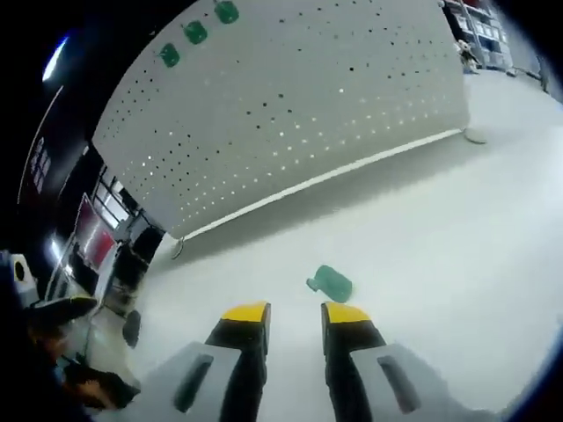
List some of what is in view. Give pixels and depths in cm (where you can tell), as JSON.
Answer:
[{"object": "green hook assembly", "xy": [332, 283], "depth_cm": 16.3}, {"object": "white table", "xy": [457, 238]}]

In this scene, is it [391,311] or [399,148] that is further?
[399,148]

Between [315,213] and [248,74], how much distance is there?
21.5cm

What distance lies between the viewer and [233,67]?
178mm

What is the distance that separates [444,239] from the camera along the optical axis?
13.8cm

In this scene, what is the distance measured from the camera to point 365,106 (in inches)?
8.50

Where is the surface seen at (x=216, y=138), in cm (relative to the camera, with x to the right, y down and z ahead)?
(-11.7, -11.9, 25.0)

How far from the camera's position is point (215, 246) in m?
0.322

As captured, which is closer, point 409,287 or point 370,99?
point 409,287

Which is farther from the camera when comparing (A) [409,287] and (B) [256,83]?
(B) [256,83]

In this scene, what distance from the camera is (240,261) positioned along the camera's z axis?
262 millimetres

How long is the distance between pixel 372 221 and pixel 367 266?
5.7 cm

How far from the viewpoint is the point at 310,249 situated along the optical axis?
0.716 ft

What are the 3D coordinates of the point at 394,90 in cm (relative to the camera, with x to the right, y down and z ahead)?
(14.6, -18.1, 19.2)

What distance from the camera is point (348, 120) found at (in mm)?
233

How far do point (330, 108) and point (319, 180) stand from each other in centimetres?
12.1

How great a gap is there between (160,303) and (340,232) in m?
0.385

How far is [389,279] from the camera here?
0.147 metres
